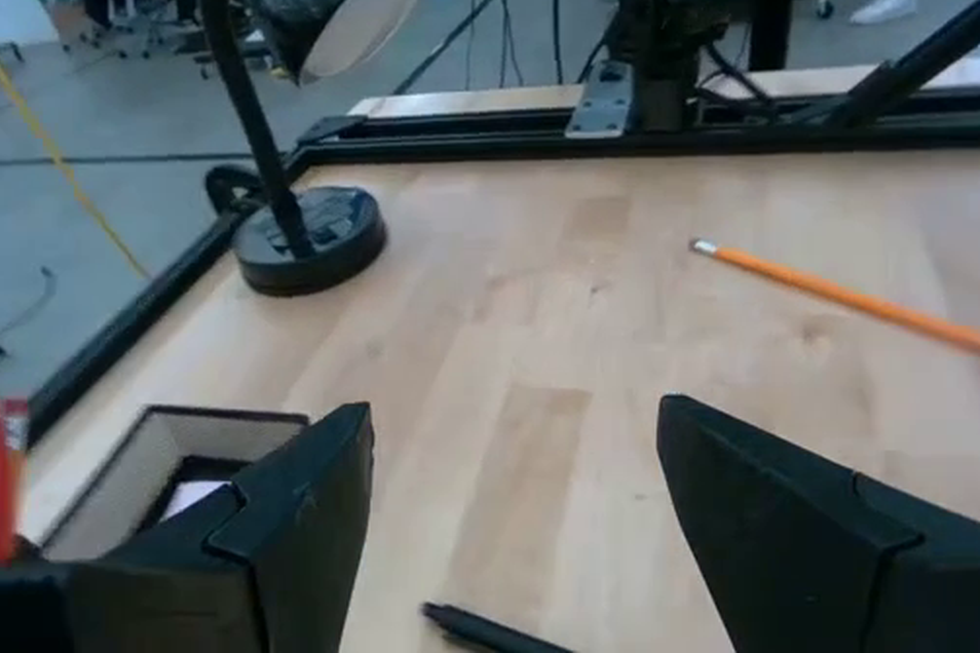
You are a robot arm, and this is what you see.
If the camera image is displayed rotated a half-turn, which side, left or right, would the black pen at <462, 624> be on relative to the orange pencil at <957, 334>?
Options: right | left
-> right
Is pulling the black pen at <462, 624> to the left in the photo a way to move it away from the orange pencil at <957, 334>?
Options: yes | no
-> yes
